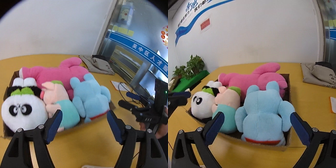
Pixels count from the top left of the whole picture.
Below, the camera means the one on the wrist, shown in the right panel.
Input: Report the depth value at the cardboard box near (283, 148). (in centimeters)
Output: 13.2 cm
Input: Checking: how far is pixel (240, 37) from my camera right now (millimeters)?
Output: 784 mm
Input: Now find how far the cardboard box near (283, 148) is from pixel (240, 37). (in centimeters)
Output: 96.7 cm
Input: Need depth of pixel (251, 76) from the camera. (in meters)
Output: 0.355 m
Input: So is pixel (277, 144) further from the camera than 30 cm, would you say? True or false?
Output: False
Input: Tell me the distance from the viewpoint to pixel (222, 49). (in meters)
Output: 0.937 m
